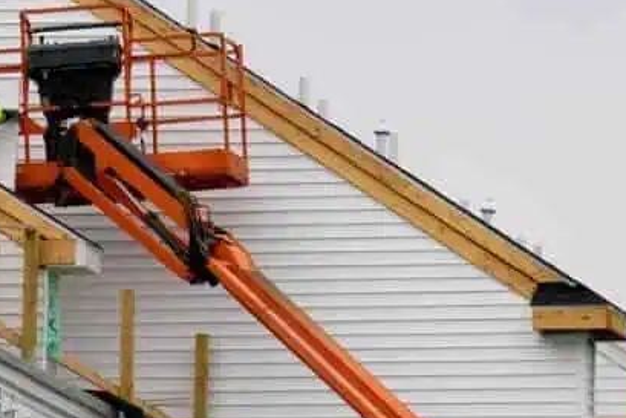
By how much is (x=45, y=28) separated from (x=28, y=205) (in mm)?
3201

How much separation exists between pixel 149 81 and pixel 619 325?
6854 millimetres

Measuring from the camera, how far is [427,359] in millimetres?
52470

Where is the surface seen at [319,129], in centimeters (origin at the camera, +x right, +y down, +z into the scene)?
(8, -102, 5311)

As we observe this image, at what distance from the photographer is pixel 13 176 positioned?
5128 centimetres

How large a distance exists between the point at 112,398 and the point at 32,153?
5990 mm

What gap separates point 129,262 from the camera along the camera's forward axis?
5299cm

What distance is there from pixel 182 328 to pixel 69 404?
6.05 meters

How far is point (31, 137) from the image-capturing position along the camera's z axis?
52.9 m

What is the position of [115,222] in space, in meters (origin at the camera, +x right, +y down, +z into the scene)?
(-2.46, 0.17, 51.70)

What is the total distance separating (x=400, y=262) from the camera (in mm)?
52790

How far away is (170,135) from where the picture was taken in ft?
176

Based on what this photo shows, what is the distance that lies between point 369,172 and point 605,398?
9.45m

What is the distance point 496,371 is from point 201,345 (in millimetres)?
3737

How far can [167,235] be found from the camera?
50695 millimetres

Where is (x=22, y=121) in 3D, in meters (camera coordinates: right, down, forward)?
(-3.66, -1.10, 52.06)

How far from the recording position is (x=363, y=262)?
2080 inches

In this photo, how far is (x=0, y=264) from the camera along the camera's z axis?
167 feet
